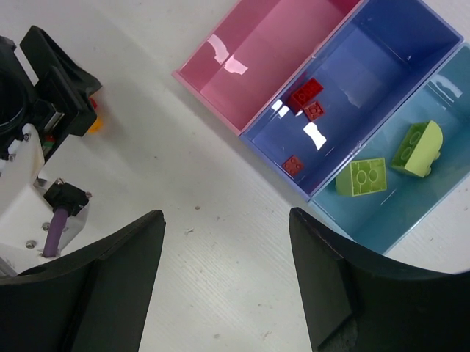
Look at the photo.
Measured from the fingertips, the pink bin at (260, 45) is 21.0 cm away.
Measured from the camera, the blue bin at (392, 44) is 27.0 cm away.
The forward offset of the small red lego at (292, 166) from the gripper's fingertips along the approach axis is 11.6 cm.
